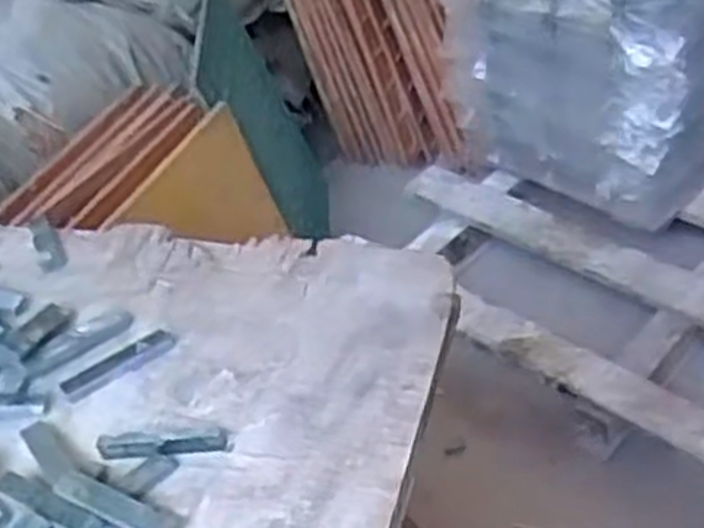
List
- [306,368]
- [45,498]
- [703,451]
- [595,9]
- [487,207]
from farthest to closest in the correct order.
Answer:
[487,207] > [595,9] > [703,451] > [306,368] > [45,498]

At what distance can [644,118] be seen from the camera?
3.804ft

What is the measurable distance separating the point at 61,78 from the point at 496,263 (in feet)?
1.657

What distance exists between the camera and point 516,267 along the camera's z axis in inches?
47.25

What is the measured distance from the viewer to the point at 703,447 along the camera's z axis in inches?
36.48

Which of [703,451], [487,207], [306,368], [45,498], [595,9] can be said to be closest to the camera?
[45,498]

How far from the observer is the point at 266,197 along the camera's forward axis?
1117mm

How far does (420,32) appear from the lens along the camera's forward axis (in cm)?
141.2

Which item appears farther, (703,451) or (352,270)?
(703,451)

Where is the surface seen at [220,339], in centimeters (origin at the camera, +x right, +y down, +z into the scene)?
(-6.9, 4.3, 58.9)

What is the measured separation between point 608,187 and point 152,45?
0.558m

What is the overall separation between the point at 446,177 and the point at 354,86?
0.205m

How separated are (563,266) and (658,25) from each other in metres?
0.302

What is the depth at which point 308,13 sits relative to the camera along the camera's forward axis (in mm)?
1380

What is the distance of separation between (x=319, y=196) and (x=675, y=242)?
18.49 inches

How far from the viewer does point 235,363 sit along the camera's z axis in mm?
573

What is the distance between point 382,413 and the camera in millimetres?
528

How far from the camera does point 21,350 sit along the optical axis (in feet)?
1.904

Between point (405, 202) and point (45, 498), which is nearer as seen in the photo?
point (45, 498)

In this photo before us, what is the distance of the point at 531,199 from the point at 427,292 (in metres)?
0.758

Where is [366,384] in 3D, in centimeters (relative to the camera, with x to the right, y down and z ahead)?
(1.1, 6.5, 54.5)

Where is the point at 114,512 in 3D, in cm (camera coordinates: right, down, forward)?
(-10.6, 11.7, 49.3)

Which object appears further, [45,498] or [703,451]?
[703,451]
